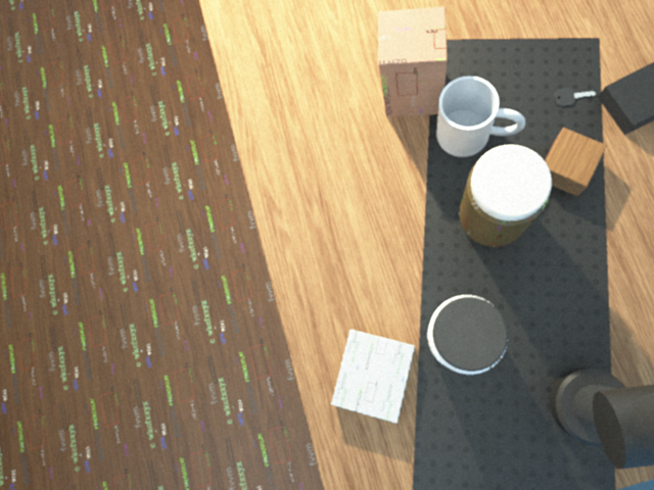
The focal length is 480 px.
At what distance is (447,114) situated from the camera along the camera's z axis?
613 mm

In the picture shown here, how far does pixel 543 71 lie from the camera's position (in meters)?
0.609

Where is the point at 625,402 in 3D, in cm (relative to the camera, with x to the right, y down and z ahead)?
(23.3, 12.4, 35.7)

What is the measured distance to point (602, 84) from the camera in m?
0.591

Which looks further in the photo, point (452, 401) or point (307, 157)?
point (307, 157)

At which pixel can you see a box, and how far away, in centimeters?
(648, 94), 54.9 centimeters

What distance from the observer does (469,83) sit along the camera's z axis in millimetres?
551

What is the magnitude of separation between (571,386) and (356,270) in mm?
276

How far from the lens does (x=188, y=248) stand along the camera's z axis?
1.341m

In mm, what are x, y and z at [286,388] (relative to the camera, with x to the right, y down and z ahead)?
(-101, 361, 1208)

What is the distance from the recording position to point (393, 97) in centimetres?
58.6

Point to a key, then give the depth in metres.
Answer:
(569, 96), 0.592 metres

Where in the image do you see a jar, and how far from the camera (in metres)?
(468, 334), 0.460 metres

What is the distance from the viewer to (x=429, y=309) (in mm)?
571

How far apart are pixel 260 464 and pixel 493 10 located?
3.571 feet

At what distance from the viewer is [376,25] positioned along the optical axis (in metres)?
0.670

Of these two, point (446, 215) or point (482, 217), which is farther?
point (446, 215)

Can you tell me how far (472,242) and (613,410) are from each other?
0.864 ft

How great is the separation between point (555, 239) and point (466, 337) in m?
0.199
